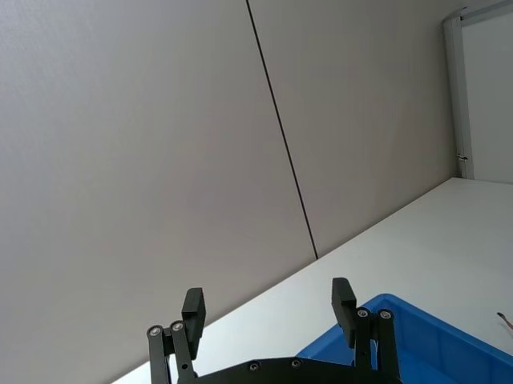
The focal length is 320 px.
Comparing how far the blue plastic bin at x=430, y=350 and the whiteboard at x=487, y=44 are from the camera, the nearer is the blue plastic bin.
